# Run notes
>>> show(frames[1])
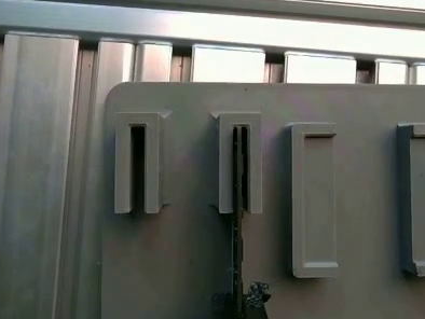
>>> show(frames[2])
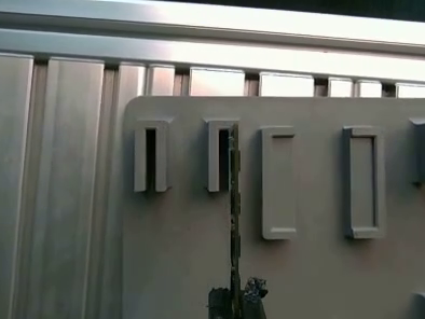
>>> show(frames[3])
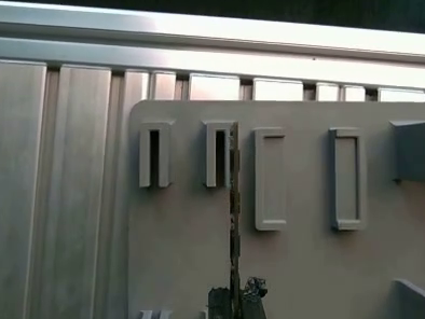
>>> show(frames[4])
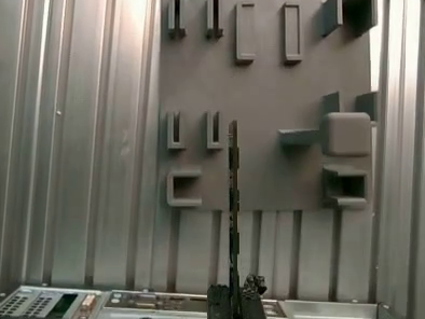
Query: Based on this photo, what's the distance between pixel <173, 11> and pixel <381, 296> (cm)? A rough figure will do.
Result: 34 centimeters
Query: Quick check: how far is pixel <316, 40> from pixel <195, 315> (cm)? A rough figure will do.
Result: 28 centimeters
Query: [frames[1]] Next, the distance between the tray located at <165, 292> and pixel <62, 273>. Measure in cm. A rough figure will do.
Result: 4 centimeters
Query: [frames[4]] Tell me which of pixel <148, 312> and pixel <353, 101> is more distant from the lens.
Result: pixel <353, 101>
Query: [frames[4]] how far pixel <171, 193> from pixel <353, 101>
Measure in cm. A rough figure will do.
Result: 20 centimeters
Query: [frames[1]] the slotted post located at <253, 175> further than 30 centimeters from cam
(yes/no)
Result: no
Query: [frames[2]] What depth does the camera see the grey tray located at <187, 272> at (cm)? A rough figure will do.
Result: 24 centimeters
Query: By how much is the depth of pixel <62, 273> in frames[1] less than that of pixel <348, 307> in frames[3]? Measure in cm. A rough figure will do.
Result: 9 centimeters
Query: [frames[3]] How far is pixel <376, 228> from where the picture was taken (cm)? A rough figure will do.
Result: 26 centimeters
